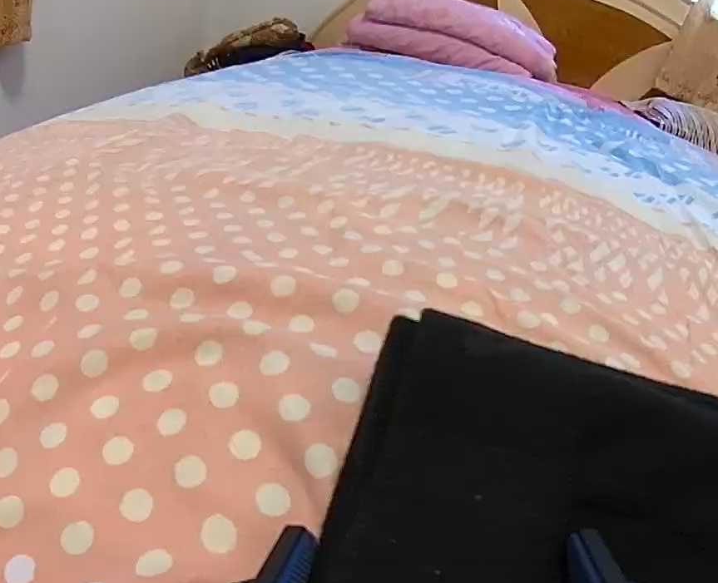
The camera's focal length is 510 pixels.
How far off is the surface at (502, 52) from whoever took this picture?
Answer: Roughly 1275 mm from the viewpoint.
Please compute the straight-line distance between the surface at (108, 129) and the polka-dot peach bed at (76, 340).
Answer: Somewhere around 337 mm.
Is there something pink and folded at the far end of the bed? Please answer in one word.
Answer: Yes
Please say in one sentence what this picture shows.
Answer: The picture shows a gripper's view of a folded black fabric item on a bed with a polka-dot sheet.
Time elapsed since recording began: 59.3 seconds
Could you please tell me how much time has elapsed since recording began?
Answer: 59.3 seconds
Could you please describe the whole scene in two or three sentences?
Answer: A bed is covered with a sheet that is peach with pale polka dots nearest the camera and blue and white further back. A folded black cloth item lies in the foreground, with the tips of a gripper at the bottom edge. Folded pink bedding rests near a wooden headboard, beside a pale wall.
